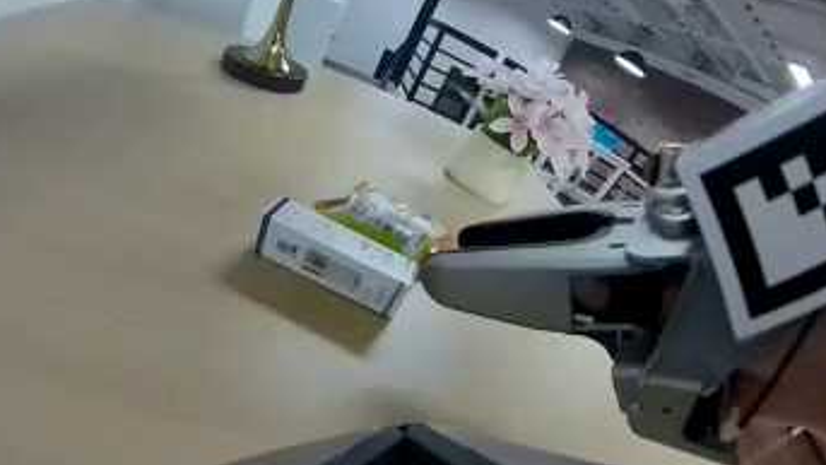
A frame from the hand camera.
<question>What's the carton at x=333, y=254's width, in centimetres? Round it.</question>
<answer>Around 4 cm across.</answer>
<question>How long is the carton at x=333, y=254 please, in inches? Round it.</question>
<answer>Looks like 4 in.</answer>
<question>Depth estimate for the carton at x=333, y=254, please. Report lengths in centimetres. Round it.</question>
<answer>Close to 22 cm.</answer>
